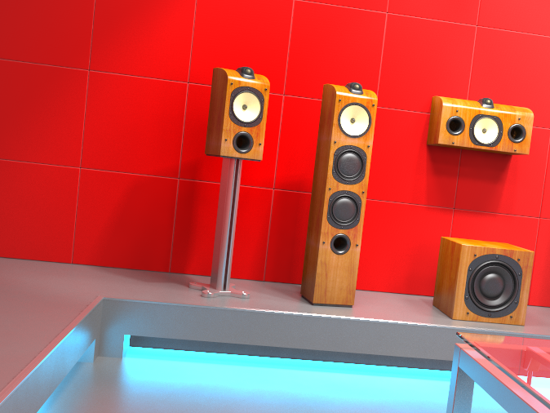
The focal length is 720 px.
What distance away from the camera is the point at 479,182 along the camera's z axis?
12.9 ft

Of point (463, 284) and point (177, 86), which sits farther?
point (177, 86)

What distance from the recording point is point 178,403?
2590mm

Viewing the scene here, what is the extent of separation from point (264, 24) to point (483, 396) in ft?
7.05

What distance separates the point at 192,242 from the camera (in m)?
3.87

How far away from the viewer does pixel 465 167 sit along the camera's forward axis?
3919 millimetres

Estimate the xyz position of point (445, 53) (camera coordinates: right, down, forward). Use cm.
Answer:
(92, -83, 388)

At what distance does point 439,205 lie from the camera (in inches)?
155

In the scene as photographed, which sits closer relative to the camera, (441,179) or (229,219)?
(229,219)

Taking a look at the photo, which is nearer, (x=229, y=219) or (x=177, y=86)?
(x=229, y=219)

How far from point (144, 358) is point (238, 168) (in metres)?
0.94

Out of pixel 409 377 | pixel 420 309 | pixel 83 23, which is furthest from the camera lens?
pixel 83 23

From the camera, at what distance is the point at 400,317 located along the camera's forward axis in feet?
10.8

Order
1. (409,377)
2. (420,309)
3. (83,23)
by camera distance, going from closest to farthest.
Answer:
(409,377)
(420,309)
(83,23)

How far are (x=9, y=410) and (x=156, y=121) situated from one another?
86.7 inches

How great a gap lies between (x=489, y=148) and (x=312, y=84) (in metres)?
0.98

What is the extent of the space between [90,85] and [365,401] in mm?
2135

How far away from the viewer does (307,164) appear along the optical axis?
3.87m

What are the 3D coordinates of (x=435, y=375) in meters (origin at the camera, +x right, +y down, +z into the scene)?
(0.74, 0.78, 3.28)

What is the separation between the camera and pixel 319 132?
3.50 m

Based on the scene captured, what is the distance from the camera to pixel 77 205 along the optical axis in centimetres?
383

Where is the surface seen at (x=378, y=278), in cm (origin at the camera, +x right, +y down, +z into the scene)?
(57, 40, 393)

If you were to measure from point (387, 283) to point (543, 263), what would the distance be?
903 millimetres
